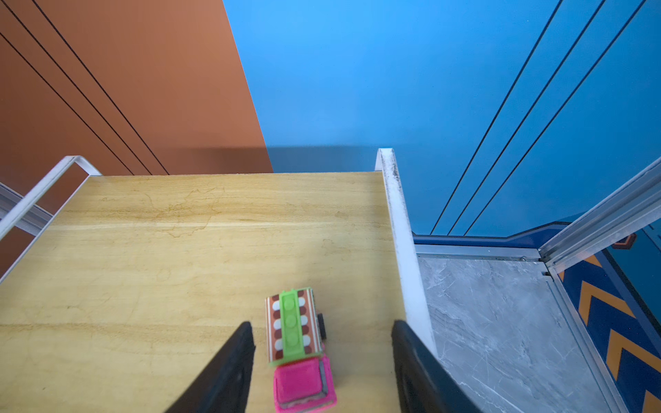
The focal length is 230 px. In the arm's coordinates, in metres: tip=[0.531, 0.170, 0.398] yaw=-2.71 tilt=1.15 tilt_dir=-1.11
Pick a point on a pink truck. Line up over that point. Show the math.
Pink truck: at (298, 339)
Spot straight below the gripper: (328, 348)
Gap right in the picture ≈ -0.014 m
Gap up in the picture ≈ 0.001 m
Picture right, in the arm's axes = (cos(yaw), sin(yaw)) = (cos(-2.71), sin(-2.71)) = (-0.908, -0.418)
Picture up, in the arm's axes = (-sin(yaw), cos(yaw)) = (0.418, -0.908)
Move = gap right × picture right + gap up × picture up = -0.014 × (-0.908, -0.418) + 0.001 × (0.418, -0.908) = (0.013, 0.005) m
New position = tip + move = (0.531, 0.170) + (0.013, 0.005) = (0.544, 0.175) m
Distance to move = √(0.013² + 0.005²) = 0.014 m
Lined up before moving (within 0.02 m)? 0.014 < 0.02, so yes
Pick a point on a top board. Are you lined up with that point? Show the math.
Top board: at (160, 257)
Spot straight below the gripper: (328, 348)
Gap right in the picture ≈ -0.126 m
Gap up in the picture ≈ 0.058 m
Picture right, in the arm's axes = (cos(yaw), sin(yaw)) = (cos(-2.71), sin(-2.71)) = (-0.908, -0.418)
Picture up, in the arm's axes = (-sin(yaw), cos(yaw)) = (0.418, -0.908)
Move = gap right × picture right + gap up × picture up = -0.126 × (-0.908, -0.418) + 0.058 × (0.418, -0.908) = (0.139, 0.000) m
New position = tip + move = (0.531, 0.170) + (0.139, 0.000) = (0.670, 0.170) m
Distance to move = √(0.139² + 0.000²) = 0.139 m
Lined up (within 0.02 m)? 0.139 ≥ 0.02, so no
